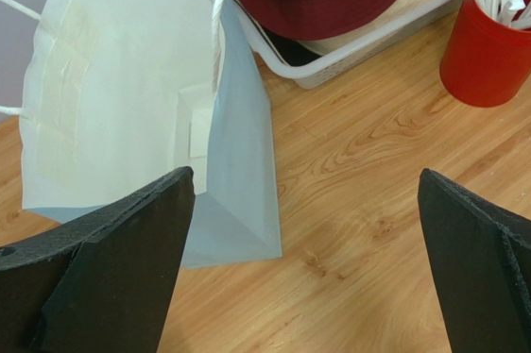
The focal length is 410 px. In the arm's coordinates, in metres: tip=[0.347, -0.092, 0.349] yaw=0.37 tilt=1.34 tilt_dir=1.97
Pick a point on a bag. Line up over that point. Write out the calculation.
Bag: pixel (145, 103)
Going straight down, the gripper lands at: (343, 283)
Error right in the image ≈ -0.200 m
Error up in the image ≈ 0.168 m
Image right, in the arm's axes = (cos(yaw), sin(yaw)) = (cos(0.37), sin(0.37)) = (0.932, 0.362)
Image up, in the arm's axes = (-sin(yaw), cos(yaw)) = (-0.362, 0.932)
Move = error right * image right + error up * image up = -0.200 * (0.932, 0.362) + 0.168 * (-0.362, 0.932) = (-0.247, 0.084) m
Target = tip + move = (0.347, -0.092) + (-0.247, 0.084) = (0.100, -0.008) m
Length of the move = sqrt((-0.247)^2 + 0.084^2) = 0.261 m
Lined up already (within 0.02 m)? 0.261 >= 0.02, so no
